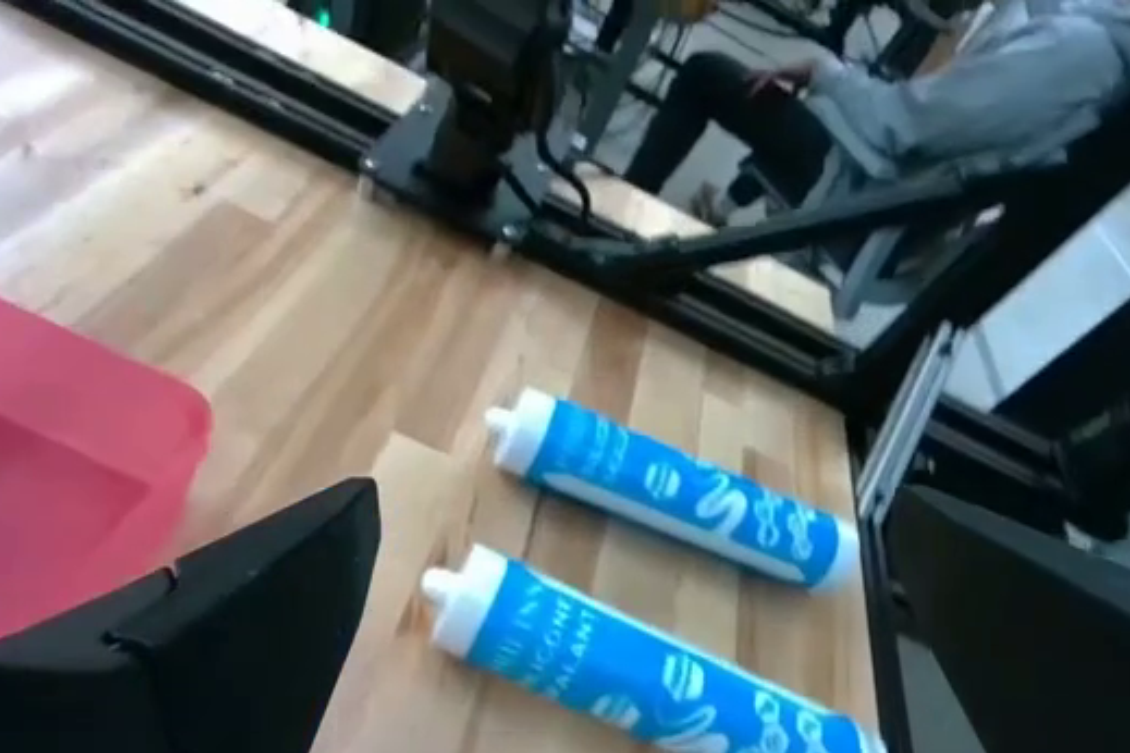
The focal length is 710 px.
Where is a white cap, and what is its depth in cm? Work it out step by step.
Location: (462, 588)
Edge pixels: (431, 641), (478, 548)
Apparent size = √((478 - 431)² + (641 - 548)²) = 104 px
Real size ≈ 4.5 cm
Distance from the camera = focal length × real size / apparent size = 710 × 4.5 / 104 = 30.7 cm
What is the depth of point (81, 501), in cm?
30.1
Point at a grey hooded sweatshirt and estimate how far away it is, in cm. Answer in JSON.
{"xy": [989, 116], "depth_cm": 124.6}
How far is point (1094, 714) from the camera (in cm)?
7.0
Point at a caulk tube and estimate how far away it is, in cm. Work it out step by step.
Location: (521, 623)
Edge pixels: (630, 731), (674, 639)
Apparent size = √((674 - 630)² + (731 - 639)²) = 102 px
Real size ≈ 4.4 cm
Distance from the camera = focal length × real size / apparent size = 710 × 4.4 / 102 = 30.6 cm
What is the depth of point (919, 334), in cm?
53.1
